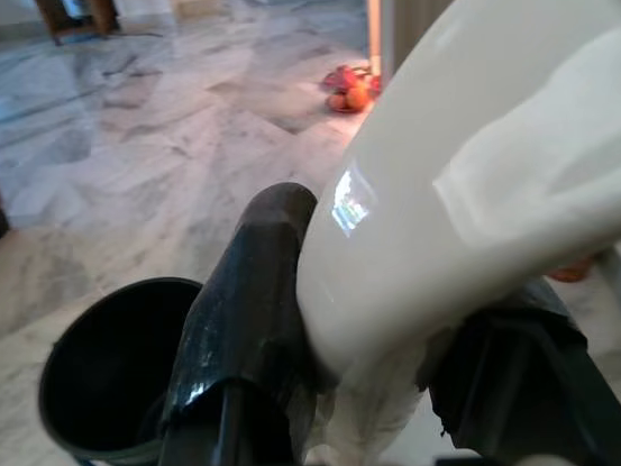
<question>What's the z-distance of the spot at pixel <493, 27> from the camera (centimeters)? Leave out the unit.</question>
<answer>5.4</answer>
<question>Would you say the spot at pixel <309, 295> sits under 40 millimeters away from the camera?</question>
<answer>no</answer>
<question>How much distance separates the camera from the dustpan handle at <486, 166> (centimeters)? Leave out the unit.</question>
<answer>5.3</answer>
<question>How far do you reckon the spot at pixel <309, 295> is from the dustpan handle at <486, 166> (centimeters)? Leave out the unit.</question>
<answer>2.7</answer>
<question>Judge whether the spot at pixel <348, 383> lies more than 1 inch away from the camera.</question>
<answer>yes</answer>
